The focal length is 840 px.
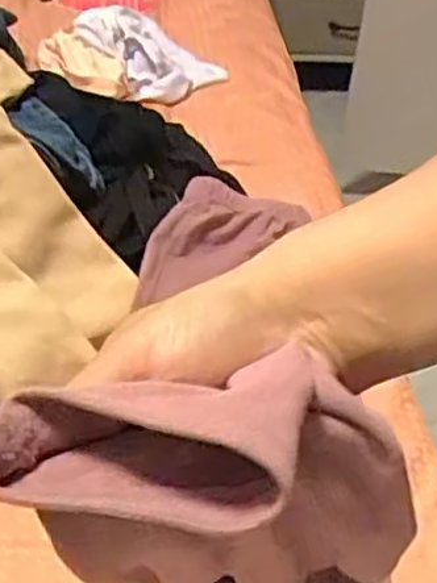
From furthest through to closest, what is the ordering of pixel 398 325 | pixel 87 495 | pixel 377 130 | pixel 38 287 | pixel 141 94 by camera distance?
1. pixel 377 130
2. pixel 141 94
3. pixel 38 287
4. pixel 398 325
5. pixel 87 495

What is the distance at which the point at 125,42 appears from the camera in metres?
1.238

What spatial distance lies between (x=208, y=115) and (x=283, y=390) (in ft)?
3.181

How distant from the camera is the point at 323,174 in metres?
1.024

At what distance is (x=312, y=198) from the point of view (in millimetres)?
1012

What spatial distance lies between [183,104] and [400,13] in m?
0.512

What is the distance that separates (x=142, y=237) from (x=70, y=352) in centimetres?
18.6

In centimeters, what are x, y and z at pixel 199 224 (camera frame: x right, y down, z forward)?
(-2.0, -7.0, 87.4)

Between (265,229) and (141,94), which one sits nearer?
(265,229)

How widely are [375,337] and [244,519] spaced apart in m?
0.100

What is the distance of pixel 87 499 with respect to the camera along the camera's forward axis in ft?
0.804

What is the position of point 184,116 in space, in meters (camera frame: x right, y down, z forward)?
(-0.047, -0.247, 1.179)

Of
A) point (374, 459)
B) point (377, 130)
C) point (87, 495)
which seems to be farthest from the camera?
point (377, 130)

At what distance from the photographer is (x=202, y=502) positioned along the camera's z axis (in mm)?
247

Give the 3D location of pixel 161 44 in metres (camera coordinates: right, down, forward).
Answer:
(-0.085, -0.371, 1.252)

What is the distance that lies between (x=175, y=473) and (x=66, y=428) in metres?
0.037

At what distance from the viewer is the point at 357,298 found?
308 mm

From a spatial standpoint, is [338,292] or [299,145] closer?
[338,292]

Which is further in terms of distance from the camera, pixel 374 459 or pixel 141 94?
pixel 141 94

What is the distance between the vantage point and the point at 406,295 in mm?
314

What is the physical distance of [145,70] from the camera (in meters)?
1.219

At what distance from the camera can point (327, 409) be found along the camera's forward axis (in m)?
0.278

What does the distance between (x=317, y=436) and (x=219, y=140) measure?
0.876m
